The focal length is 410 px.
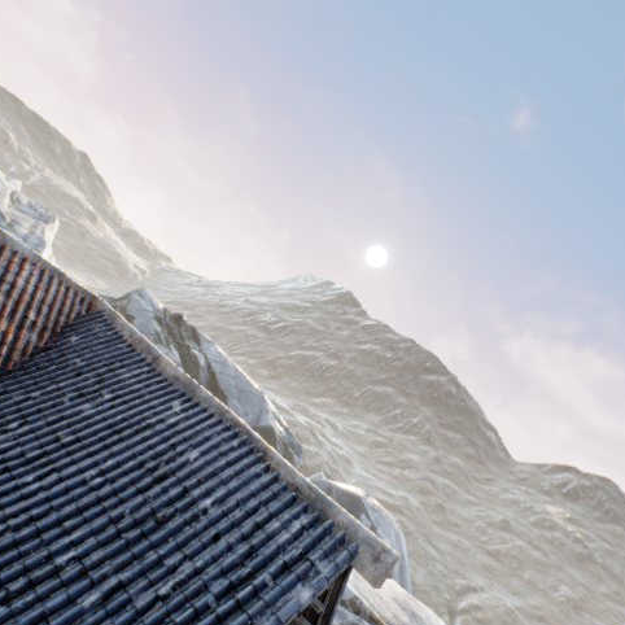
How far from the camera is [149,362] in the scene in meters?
7.26

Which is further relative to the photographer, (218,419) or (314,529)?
(218,419)

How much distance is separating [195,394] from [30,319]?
137 inches

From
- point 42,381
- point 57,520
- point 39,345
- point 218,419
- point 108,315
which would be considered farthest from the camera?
point 108,315

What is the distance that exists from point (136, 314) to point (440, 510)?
51.4 m

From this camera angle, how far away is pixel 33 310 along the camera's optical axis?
755 cm

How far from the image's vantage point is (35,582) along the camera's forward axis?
3.91 m

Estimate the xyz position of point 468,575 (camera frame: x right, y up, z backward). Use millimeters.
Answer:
(17173, -28940, -43640)

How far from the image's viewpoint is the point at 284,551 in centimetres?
440

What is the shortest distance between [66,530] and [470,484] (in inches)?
3303

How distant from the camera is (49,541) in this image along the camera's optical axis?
4288 millimetres

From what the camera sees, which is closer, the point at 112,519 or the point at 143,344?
the point at 112,519

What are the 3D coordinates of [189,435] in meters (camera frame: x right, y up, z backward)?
(-1.69, -1.72, -5.72)

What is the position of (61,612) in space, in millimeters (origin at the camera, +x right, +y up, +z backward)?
(-2283, -2751, -3709)

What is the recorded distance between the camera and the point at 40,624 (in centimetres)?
361

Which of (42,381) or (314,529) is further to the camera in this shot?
(42,381)

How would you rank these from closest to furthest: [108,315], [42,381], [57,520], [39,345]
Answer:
[57,520], [42,381], [39,345], [108,315]

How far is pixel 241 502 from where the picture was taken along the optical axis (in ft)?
16.0

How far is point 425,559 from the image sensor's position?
4024 centimetres

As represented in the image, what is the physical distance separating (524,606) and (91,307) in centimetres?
5549

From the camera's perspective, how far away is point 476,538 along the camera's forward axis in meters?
55.3

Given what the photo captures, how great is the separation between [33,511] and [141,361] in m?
3.04

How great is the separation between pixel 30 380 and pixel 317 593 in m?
5.51
